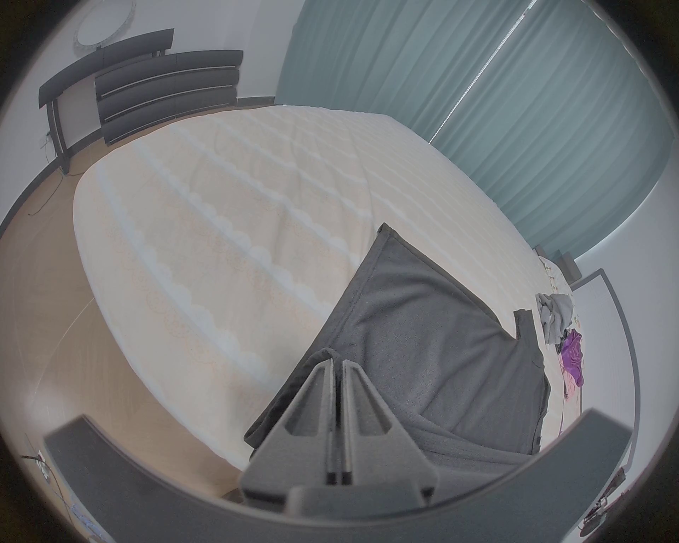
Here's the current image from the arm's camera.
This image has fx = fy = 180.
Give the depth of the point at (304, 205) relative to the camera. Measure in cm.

Depth: 22.8 cm.

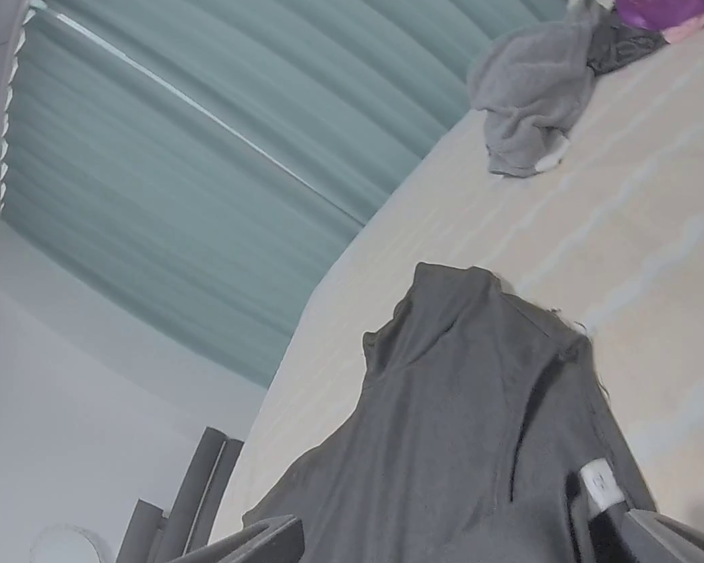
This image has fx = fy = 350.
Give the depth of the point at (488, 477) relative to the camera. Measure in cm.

Depth: 14.7 cm.

